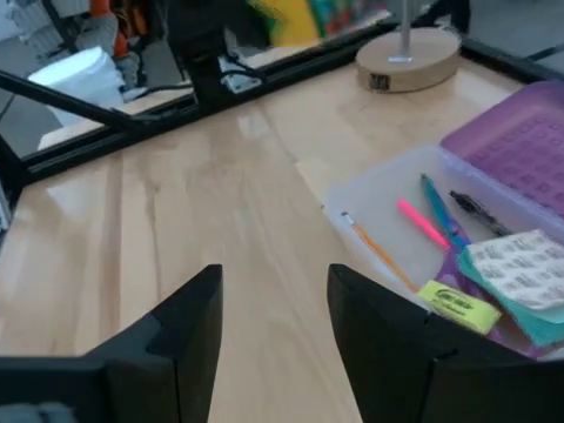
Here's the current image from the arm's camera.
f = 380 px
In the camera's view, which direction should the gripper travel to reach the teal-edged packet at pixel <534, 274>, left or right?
right
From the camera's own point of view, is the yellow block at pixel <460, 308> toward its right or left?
right
